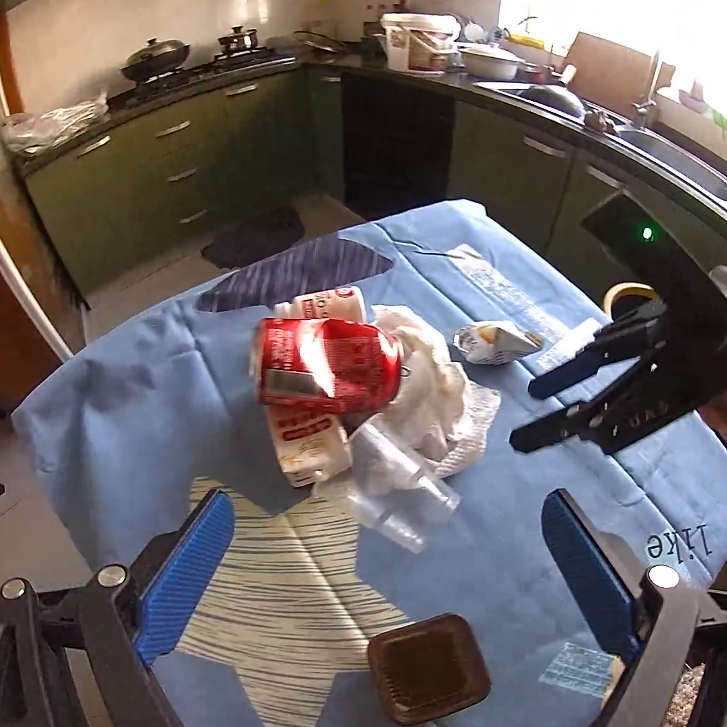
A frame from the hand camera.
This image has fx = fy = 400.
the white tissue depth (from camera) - 0.323 m.
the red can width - 0.070 m.
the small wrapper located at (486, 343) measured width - 0.041 m.
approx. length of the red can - 0.111 m.
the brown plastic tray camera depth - 0.228 m.
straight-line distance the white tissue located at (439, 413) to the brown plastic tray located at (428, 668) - 0.202 m.
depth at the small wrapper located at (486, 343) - 0.361 m.
